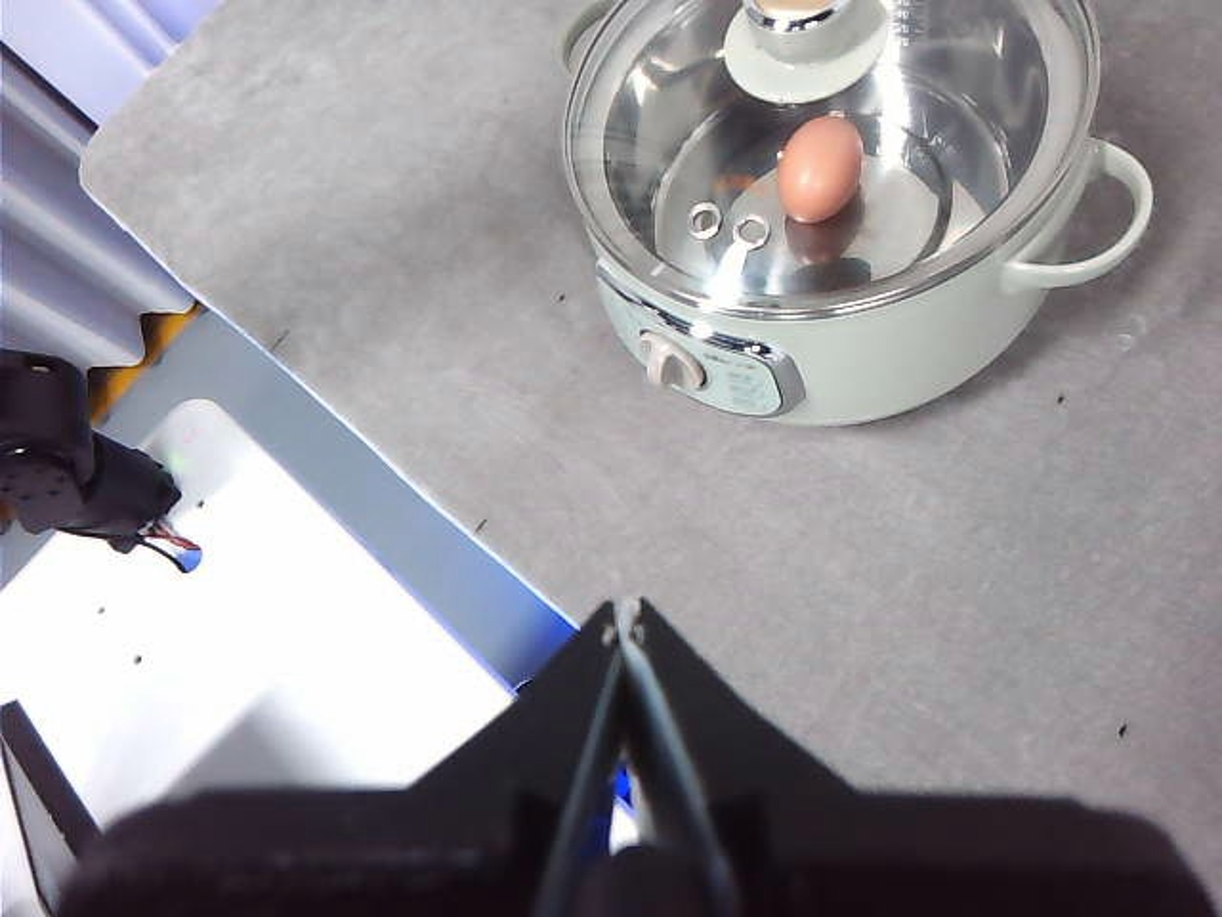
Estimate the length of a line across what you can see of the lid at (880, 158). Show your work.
True size ~ 22.8 cm
Opposite edges: (566, 158), (1072, 158)
Apparent size = 1072 - 566 = 506 px
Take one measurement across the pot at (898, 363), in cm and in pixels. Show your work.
True size ~ 24.5 cm
Opposite edges: (581, 213), (1152, 213)
Apparent size = 1152 - 581 = 571 px
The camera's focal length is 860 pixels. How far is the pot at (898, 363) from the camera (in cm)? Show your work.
Distance = focal length * true size / apparent size = 860 * 24.5 / 571 = 36.9 cm
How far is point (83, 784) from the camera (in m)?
0.523
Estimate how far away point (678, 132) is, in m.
0.504
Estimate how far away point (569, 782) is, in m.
0.081
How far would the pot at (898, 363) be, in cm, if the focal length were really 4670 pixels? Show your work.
Distance = focal length * true size / apparent size = 4670 * 24.5 / 571 = 200.4 cm
